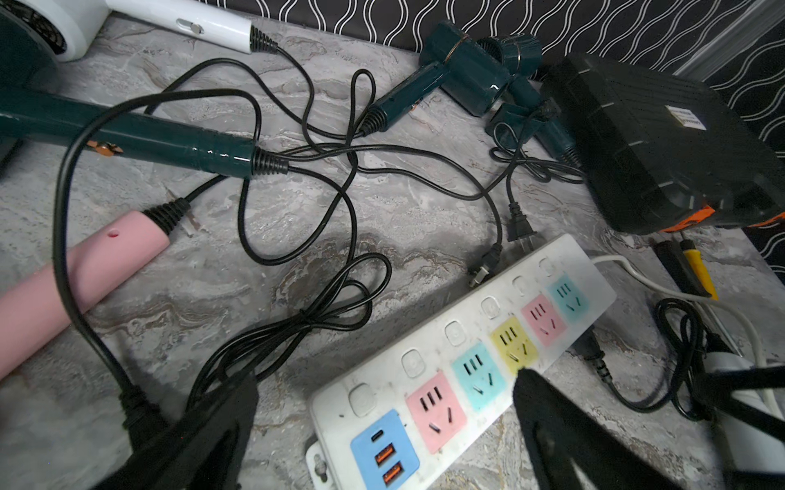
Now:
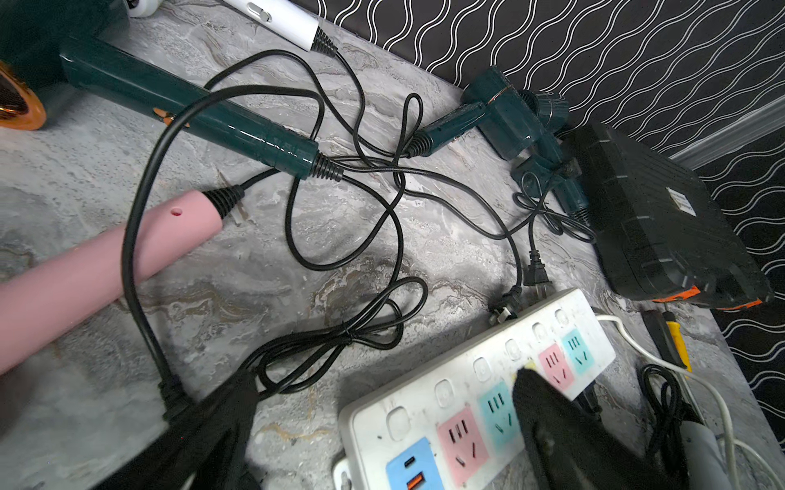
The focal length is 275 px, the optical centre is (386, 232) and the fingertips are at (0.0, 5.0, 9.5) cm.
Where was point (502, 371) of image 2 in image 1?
[479, 332]
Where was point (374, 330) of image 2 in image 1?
[339, 313]
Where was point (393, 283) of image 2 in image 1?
[348, 264]
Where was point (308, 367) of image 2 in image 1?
[267, 360]
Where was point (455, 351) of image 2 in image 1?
[425, 320]
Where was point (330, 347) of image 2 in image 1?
[289, 336]
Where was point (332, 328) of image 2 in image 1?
[291, 318]
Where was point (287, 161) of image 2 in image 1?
[226, 164]
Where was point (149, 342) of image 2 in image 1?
[106, 359]
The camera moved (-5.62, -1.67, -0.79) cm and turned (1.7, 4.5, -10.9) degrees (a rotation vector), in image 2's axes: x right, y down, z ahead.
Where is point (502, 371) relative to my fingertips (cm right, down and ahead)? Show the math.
Match in image 1: (479, 332)
Lens distortion: small
Without the rotation = (479, 332) rotated by (-1.7, -4.5, 10.9) degrees = (436, 353)
Disparity in x = 436 - 502 = -66 px
Pixels from centre = 436 - 386 = 50 px
Depth = (focal length * move right - pixels from centre * move ahead) / disparity = (275 * (-5.62) - 50 * (-0.79)) / (-66) = (-1545.5 - (-39.5)) / (-66) = -1506 / (-66) = 22.8 cm
Right of the camera ~ 9.7 cm
Down from the camera ~ 11.0 cm
From the fingertips = (right, down, depth) - fingertips = (9.7, 11.0, 22.8) - (0.0, 5.0, 9.5) = (9.7, 6.0, 13.3) cm
Between the fingers? no
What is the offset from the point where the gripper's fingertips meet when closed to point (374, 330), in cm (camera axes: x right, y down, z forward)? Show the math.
Match in image 1: (339, 313)
Lens distortion: small
Without the rotation = (339, 313) rotated by (-1.7, -4.5, 10.9) degrees = (300, 311)
Disparity in x = 300 - 374 = -74 px
Pixels from centre = 300 - 386 = -86 px
Depth = (focal length * move right - pixels from centre * move ahead) / disparity = (275 * (-5.62) - (-86) * (-0.79)) / (-74) = (-1545.5 - 67.94) / (-74) = -1613.44 / (-74) = 21.8 cm
Right of the camera ~ -0.9 cm
Down from the camera ~ 7.4 cm
From the fingertips = (right, down, depth) - fingertips = (-0.9, 7.4, 21.8) - (0.0, 5.0, 9.5) = (-0.9, 2.4, 12.3) cm
Between the fingers? no
